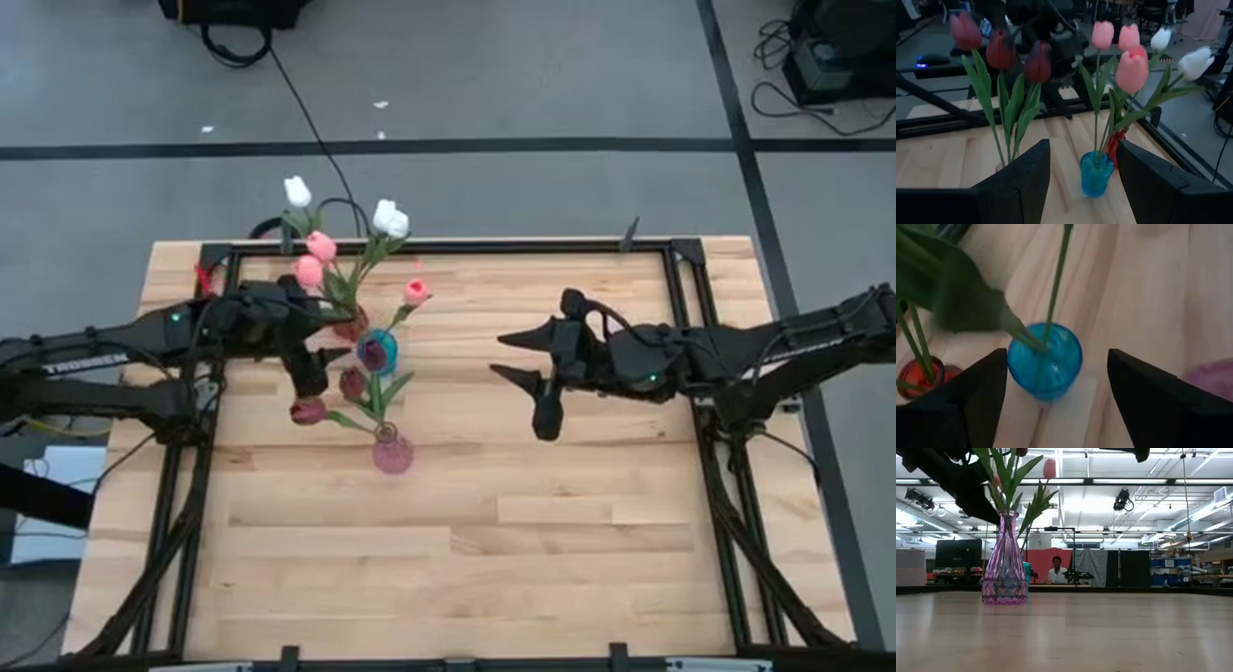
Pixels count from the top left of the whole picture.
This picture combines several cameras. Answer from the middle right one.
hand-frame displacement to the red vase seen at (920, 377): Left: 10.7 cm; down: 5.3 cm; forward: 6.5 cm.
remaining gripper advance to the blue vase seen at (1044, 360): 8.6 cm.
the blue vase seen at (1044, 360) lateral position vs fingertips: Left: 0.6 cm.
